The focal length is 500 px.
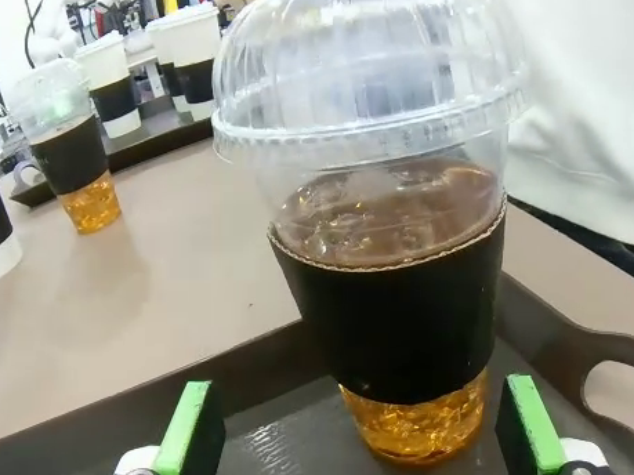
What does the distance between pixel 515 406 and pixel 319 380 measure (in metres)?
0.147

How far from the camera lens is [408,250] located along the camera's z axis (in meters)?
0.126

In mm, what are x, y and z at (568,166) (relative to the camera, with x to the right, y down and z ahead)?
(235, -69, 426)

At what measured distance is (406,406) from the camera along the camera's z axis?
0.163 meters

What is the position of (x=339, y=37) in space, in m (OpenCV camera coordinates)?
(0.004, -0.046, 0.109)

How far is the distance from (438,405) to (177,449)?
97 mm

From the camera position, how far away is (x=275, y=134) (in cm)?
11.5

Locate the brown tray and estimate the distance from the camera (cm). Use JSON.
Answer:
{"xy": [268, 457], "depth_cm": 21.4}

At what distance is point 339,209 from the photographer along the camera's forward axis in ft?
0.408

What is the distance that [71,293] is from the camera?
392 millimetres

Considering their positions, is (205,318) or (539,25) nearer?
(205,318)

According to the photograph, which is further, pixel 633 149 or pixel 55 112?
pixel 55 112

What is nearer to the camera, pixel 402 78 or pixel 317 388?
pixel 402 78

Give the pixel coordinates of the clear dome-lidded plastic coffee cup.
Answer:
(388, 250)

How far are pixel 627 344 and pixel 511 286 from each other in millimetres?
71

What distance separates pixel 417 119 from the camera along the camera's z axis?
104mm

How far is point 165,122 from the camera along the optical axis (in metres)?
0.803

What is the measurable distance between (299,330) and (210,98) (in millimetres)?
545

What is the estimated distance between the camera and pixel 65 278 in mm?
417
